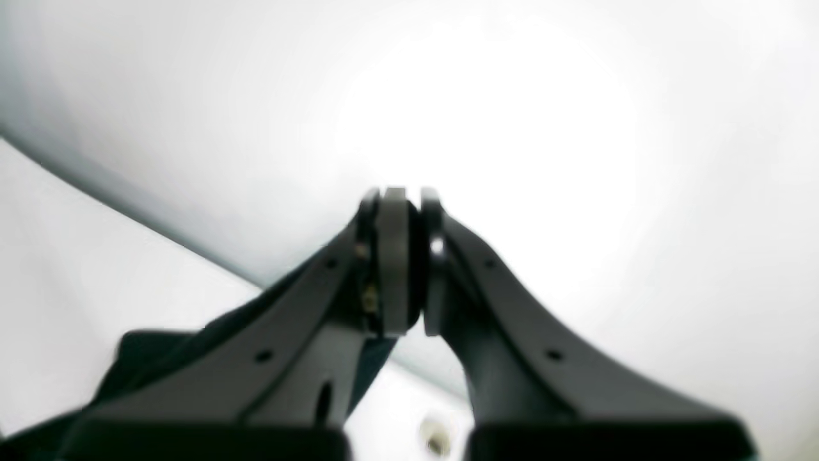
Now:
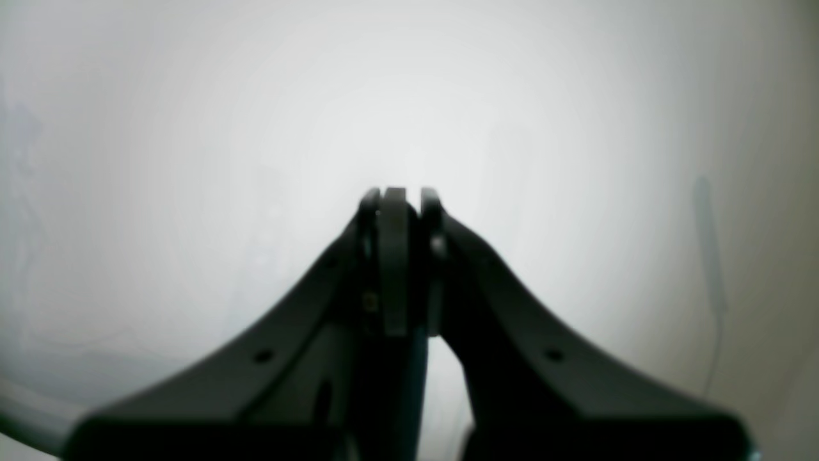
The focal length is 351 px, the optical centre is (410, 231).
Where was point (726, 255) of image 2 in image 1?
out of view
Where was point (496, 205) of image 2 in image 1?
[746, 147]
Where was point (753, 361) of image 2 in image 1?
out of view
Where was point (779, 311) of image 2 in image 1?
out of view
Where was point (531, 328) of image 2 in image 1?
on the gripper
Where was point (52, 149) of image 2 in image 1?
out of view
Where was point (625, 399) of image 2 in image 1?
on the gripper
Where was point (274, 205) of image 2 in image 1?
[492, 72]
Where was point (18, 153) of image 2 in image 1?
out of view
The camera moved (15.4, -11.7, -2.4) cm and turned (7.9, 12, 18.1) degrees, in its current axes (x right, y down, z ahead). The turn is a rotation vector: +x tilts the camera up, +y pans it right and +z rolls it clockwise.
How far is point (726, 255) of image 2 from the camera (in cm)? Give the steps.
Match in image 1: out of view, so can't triangulate
Depth ≈ 68.7 cm
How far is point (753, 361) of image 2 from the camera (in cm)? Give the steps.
Match in image 1: out of view, so can't triangulate
Depth ≈ 79.7 cm
